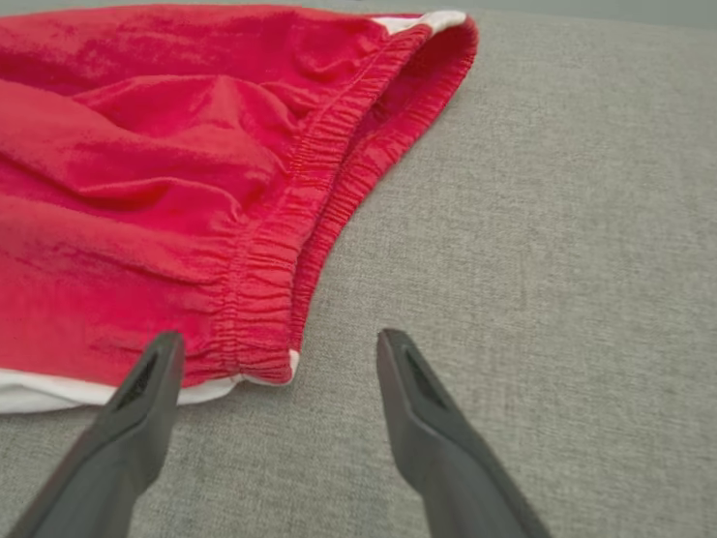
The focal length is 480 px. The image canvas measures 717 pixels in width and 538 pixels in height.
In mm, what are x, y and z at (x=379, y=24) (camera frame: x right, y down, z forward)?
(9, -102, 200)

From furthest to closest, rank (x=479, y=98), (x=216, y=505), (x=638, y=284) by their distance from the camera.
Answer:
(x=479, y=98) → (x=638, y=284) → (x=216, y=505)

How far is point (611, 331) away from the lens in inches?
6.56

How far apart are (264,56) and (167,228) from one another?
9.4 centimetres

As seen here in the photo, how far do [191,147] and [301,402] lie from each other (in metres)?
0.091

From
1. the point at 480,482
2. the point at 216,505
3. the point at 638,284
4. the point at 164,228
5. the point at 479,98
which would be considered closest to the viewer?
the point at 480,482

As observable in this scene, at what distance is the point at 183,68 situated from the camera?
18.7cm

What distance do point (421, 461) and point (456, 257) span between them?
10.5 centimetres

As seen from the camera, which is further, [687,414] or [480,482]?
[687,414]

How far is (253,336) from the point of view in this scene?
12.4 centimetres

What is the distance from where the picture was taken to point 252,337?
0.408 feet

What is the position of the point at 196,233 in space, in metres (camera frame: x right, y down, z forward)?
(-0.049, -0.011, 0.140)

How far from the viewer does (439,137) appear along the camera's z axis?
0.217 meters

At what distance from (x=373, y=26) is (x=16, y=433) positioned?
7.83 inches

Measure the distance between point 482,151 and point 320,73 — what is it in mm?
76

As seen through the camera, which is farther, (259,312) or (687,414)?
(687,414)

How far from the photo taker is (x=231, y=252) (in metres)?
0.135

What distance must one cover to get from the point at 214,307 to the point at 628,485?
0.394 feet

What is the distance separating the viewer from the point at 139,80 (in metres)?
0.177

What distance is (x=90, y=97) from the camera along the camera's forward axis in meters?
0.171

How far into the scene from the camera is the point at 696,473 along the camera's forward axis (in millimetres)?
142

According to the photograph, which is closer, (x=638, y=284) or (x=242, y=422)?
(x=242, y=422)

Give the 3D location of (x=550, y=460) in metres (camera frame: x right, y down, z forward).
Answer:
(0.051, 0.052, 0.140)
